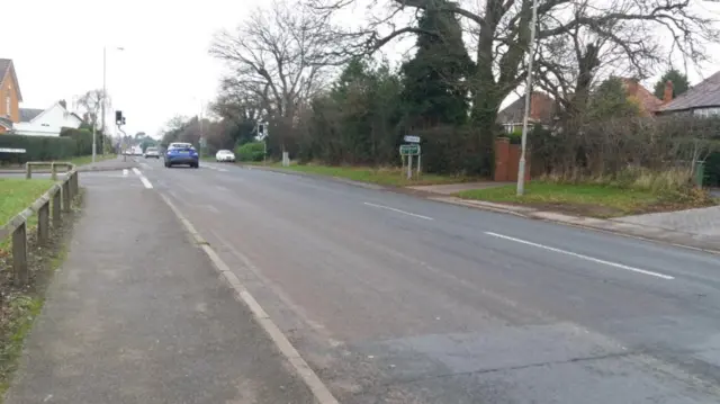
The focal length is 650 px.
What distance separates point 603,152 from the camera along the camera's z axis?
24359 millimetres

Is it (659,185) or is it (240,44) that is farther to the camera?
(240,44)

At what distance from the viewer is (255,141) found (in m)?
74.7

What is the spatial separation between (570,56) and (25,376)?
26019mm

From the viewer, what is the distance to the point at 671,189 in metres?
21.0

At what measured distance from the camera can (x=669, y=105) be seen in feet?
153

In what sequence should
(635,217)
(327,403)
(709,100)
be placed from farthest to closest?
1. (709,100)
2. (635,217)
3. (327,403)

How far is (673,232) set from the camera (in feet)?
50.1

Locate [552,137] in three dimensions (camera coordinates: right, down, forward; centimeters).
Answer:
(806, -268, 2708)

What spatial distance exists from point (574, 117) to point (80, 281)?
22.5 m

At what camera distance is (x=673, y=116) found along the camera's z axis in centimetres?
2302

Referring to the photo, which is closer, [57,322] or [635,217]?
[57,322]

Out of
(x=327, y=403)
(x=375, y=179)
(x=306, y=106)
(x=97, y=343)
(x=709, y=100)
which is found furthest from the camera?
(x=306, y=106)

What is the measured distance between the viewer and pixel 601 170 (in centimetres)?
2445

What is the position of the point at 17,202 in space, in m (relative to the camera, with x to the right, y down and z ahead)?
(-7.18, 0.00, 13.58)

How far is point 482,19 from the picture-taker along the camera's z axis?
99.3 feet

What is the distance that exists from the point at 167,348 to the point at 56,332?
1082 mm

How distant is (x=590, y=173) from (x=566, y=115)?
9.88 feet

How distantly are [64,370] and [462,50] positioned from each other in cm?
2835

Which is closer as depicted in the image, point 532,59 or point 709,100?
point 532,59

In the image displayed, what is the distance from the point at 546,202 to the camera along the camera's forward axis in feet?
69.0

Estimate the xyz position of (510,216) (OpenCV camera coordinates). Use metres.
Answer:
(4.21, 0.41, 18.19)

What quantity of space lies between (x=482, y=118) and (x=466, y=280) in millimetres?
22703
